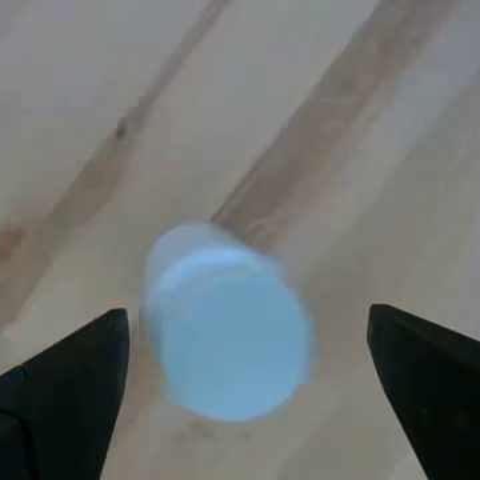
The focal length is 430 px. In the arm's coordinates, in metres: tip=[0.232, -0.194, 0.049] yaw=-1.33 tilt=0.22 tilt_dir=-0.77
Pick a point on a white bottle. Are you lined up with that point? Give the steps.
White bottle: at (231, 326)
Going straight down, the gripper lands at: (245, 320)
Offset right in the image ≈ -0.007 m
Offset up in the image ≈ 0.003 m
Image right, in the arm's axes = (cos(yaw), sin(yaw)) = (cos(-1.33), sin(-1.33)) = (0.238, -0.971)
Image up, in the arm's axes = (-sin(yaw), cos(yaw)) = (0.971, 0.238)
Move = offset right × image right + offset up × image up = -0.007 × (0.238, -0.971) + 0.003 × (0.971, 0.238) = (0.001, 0.008) m
New position = tip + move = (0.232, -0.194) + (0.001, 0.008) = (0.233, -0.186) m
Length of the move = √(0.001² + 0.008²) = 0.008 m
Lined up (within 0.02 m)? 0.008 < 0.02, so yes
